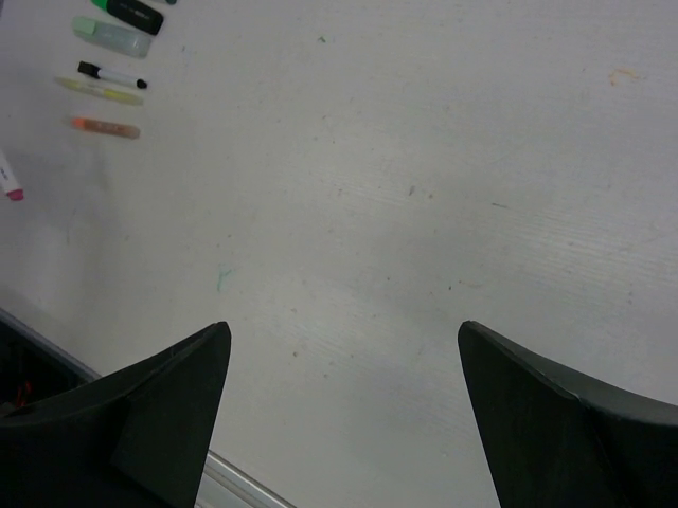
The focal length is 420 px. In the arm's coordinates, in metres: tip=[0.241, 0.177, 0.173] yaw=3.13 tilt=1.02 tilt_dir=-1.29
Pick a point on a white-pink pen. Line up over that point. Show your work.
White-pink pen: pixel (11, 185)
Where the gripper would land: (442, 301)
Gap right in the picture ≈ -0.352 m
Gap up in the picture ≈ 0.101 m
Picture right, in the arm's axes = (cos(yaw), sin(yaw)) = (cos(3.13), sin(3.13)) = (-1.000, 0.012)
Picture up, in the arm's axes = (-sin(yaw), cos(yaw)) = (-0.012, -1.000)
Move = gap right · picture right + gap up · picture up = -0.352 · (-1.000, 0.012) + 0.101 · (-0.012, -1.000) = (0.351, -0.105) m
Target = tip + move = (0.241, 0.177) + (0.351, -0.105) = (0.592, 0.072) m
Distance to move = √(0.351² + (-0.105)²) = 0.366 m
Lined up to begin with (within 0.02 m)? 0.366 ≥ 0.02, so no
